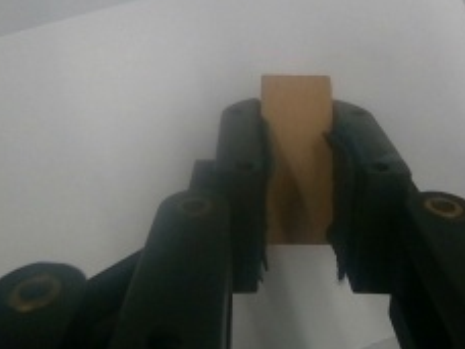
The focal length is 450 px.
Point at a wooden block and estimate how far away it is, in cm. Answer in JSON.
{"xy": [296, 94], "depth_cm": 9.4}
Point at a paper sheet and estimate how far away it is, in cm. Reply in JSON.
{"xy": [72, 107], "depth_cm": 11.5}
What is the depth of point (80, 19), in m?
0.120
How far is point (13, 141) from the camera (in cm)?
11.2
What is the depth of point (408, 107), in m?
0.119
